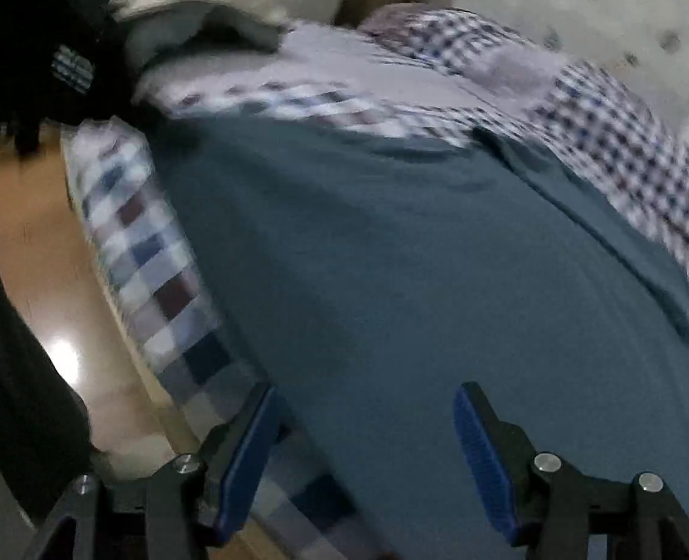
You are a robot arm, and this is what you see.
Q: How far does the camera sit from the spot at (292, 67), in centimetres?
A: 46.8 centimetres
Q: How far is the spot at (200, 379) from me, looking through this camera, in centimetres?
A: 18.7 centimetres
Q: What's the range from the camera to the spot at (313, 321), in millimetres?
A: 188 millimetres
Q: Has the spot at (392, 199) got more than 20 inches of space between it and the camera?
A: No
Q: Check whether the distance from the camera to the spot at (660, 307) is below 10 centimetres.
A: No
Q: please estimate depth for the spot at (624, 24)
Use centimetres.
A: 81.7 centimetres
